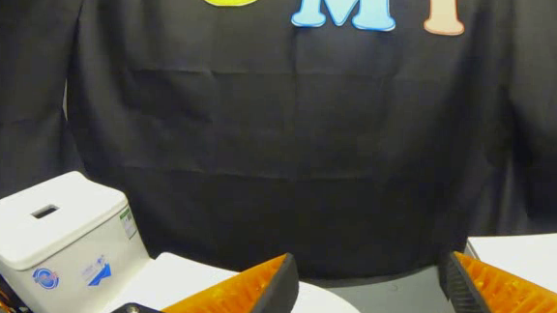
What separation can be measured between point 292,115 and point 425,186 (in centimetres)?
58.3

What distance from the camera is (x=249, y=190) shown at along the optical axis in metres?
1.12

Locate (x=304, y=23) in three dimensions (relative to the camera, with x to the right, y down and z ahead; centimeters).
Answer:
(6.3, -51.5, 99.6)

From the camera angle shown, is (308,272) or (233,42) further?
(308,272)

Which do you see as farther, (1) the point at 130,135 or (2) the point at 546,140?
(1) the point at 130,135

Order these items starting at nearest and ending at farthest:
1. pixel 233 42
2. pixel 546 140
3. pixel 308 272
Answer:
pixel 546 140 → pixel 233 42 → pixel 308 272

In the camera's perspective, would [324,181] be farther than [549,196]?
Yes

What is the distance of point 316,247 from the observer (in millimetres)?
1172

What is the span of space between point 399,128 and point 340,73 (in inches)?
11.79

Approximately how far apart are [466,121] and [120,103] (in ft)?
4.30

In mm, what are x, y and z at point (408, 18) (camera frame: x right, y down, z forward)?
(435, -565, 955)

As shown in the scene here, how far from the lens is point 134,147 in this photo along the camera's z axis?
1127 millimetres

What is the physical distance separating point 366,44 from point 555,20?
0.68 m

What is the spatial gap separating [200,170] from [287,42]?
59.2 cm

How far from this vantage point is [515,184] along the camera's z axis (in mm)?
912

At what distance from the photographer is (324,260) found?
1.19 metres

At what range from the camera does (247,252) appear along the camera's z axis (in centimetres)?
119.1

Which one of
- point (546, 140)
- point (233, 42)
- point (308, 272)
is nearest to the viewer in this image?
point (546, 140)

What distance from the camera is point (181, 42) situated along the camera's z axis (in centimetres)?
104.1

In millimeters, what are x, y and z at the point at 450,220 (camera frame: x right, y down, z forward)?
(681, 324, 1143)

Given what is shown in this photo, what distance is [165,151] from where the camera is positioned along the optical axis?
3.692 feet

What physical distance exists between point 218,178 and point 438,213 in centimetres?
86.2

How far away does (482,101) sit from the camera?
98.1 centimetres
